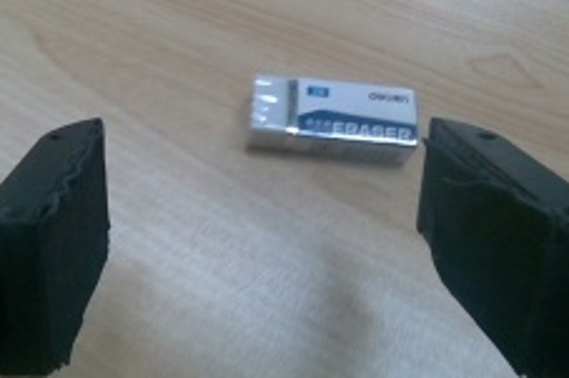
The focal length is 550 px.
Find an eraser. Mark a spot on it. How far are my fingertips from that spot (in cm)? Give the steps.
Where the fingertips would meet: at (260, 156), depth ≈ 11.2 cm
Eraser: at (329, 118), depth ≈ 14.3 cm
Ahead = object depth − fingertip depth = 14.3 − 11.2 = 3.1 cm
Right of the fingertips ≈ 2.1 cm
Down from the fingertips ≈ -0.8 cm
Total distance = √(ahead² + right² + down²) = √(3.1² + 2.1² + (-0.8)²) = 3.8 cm
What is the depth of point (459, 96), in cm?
15.8
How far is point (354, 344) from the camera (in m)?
0.125
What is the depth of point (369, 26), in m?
0.170
